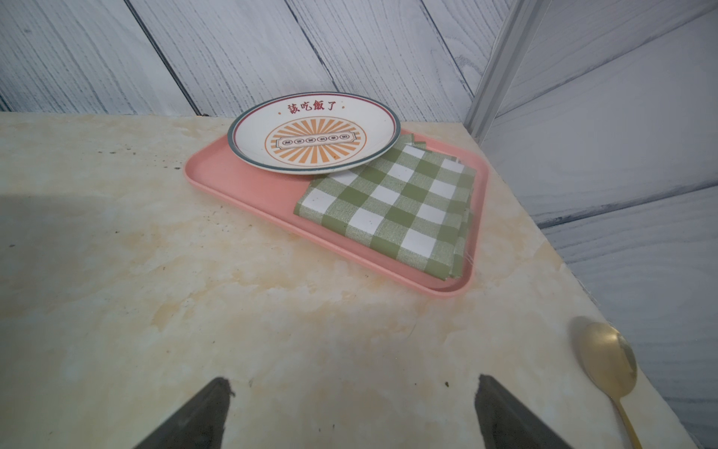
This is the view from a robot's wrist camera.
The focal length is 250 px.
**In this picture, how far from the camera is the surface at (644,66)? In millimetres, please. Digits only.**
238

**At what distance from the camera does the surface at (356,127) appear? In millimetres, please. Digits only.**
326

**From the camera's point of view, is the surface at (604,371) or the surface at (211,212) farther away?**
surface at (211,212)

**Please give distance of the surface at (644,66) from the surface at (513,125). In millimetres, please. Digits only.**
144

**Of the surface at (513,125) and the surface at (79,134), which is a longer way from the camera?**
surface at (513,125)

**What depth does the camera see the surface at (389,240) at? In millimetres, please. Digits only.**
213

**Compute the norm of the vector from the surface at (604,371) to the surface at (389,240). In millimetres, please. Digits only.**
175

